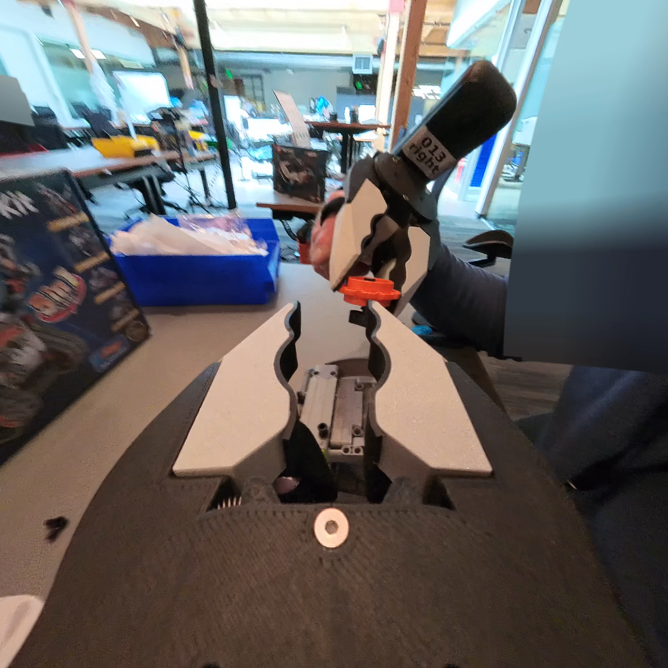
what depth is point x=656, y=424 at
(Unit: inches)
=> 8.6 inches
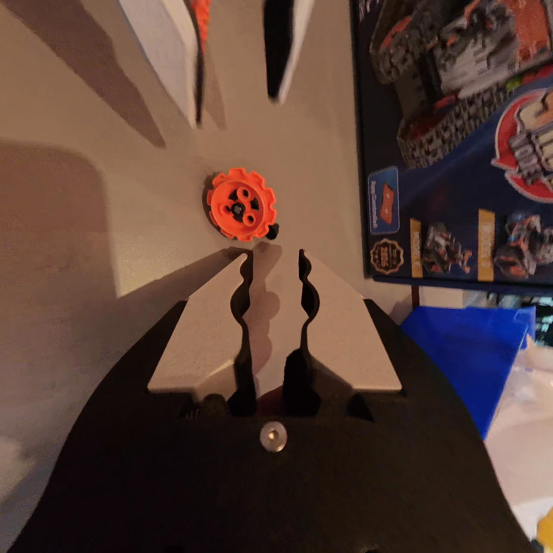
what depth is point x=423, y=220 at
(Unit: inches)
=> 7.2 inches
